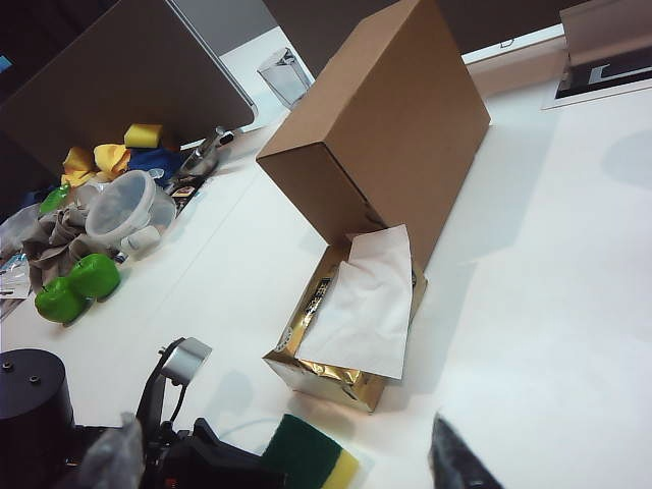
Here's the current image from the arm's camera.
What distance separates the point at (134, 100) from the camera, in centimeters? Approx. 106.5 centimeters
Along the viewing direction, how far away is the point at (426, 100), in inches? Approx. 17.8 inches
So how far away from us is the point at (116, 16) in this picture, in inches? Approx. 34.9 inches
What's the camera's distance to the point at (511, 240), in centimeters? Approx. 41.8 centimeters
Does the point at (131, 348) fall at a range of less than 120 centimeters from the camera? Yes
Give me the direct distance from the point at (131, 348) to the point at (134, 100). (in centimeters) Approx. 64.1 centimeters
